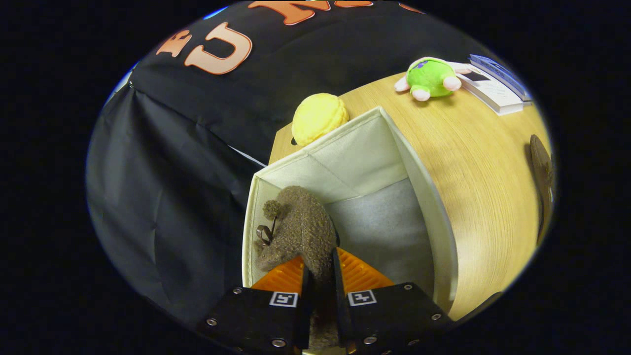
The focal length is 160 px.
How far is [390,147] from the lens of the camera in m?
0.165

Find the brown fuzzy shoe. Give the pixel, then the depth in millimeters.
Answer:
(300, 231), 133 millimeters

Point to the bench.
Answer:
(473, 162)

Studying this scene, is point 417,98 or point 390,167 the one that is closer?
point 390,167

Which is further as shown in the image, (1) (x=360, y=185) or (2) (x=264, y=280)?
(1) (x=360, y=185)

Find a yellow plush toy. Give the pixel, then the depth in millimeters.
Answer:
(319, 119), 337 millimeters

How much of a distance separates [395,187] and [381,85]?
1.332 ft

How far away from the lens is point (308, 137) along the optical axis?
363 millimetres

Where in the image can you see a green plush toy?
(431, 78)

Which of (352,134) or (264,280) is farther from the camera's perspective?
(352,134)

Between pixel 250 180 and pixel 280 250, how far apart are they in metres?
0.709

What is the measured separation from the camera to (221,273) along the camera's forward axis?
525 millimetres

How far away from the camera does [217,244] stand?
567 millimetres

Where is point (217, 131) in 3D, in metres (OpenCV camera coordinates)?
(-0.529, -0.309, 0.675)

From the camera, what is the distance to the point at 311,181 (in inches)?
8.90

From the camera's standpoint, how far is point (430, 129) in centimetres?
25.1

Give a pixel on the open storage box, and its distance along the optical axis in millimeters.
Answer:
[365,162], 191 millimeters

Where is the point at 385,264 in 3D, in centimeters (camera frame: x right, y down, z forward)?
(10.0, 14.1, 20.4)

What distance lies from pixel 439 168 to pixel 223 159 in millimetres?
807

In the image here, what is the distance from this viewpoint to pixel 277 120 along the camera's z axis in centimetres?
68.1

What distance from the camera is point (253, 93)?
54.2 cm

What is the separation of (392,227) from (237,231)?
26.92 inches
